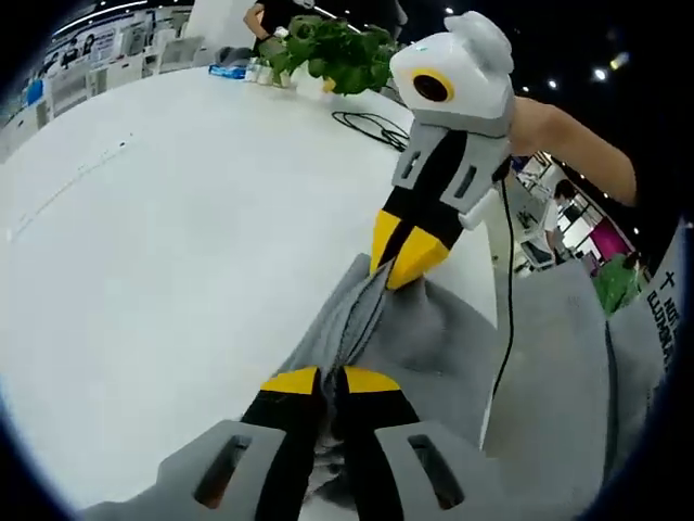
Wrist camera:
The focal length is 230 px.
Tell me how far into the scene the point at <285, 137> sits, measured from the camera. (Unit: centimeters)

33.0

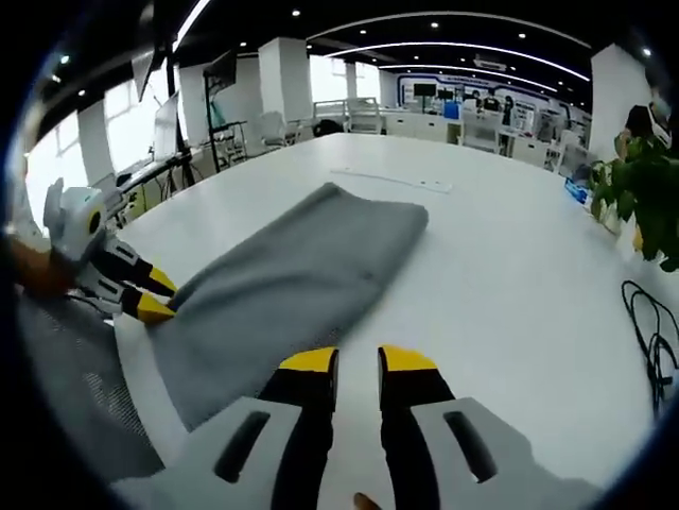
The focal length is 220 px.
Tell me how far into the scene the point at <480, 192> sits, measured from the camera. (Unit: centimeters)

40.7

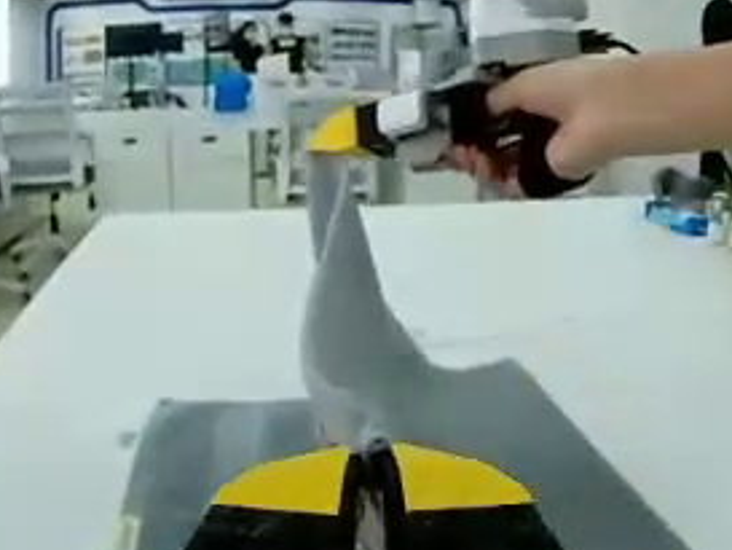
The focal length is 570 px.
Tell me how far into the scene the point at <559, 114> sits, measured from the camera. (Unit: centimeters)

28.8

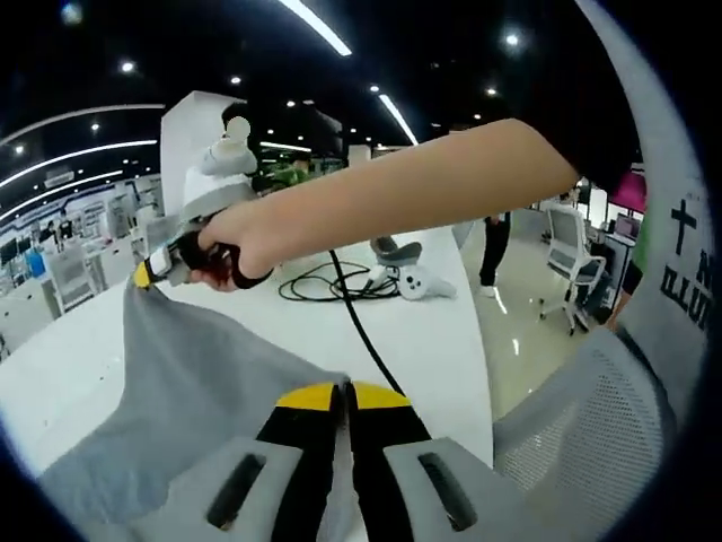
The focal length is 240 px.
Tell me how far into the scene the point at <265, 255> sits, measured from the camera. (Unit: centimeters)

16.2

